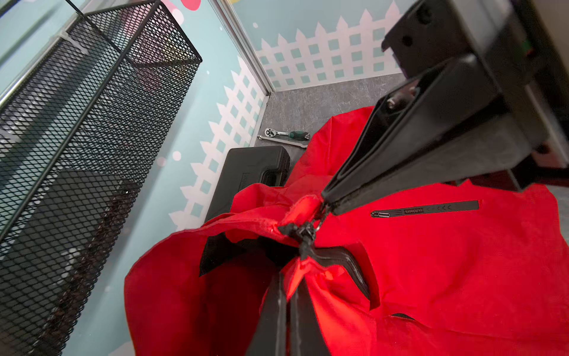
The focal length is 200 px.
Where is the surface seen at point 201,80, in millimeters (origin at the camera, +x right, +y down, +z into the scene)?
(-224, -227, 520)

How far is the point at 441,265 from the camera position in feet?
1.12

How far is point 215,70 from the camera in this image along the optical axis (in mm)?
561

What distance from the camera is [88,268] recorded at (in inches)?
7.56

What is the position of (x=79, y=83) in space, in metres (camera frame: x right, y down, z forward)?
(-0.299, -0.121, 0.286)

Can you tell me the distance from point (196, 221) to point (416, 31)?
1.810ft

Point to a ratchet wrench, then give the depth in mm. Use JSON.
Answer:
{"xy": [291, 135], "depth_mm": 596}

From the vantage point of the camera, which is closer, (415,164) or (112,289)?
(415,164)

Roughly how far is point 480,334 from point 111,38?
69.2 centimetres

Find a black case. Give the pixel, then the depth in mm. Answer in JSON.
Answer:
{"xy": [252, 172], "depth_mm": 533}

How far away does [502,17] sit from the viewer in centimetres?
7.2

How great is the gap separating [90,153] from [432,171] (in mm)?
274

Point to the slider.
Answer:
(303, 231)

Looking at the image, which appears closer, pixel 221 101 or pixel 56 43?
pixel 56 43

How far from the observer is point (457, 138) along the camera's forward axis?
8.1 cm

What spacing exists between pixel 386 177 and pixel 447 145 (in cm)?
2.6

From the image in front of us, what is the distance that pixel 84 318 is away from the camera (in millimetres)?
325

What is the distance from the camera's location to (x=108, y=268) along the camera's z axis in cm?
35.4

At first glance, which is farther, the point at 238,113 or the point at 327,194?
the point at 238,113

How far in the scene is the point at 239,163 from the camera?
1.857ft
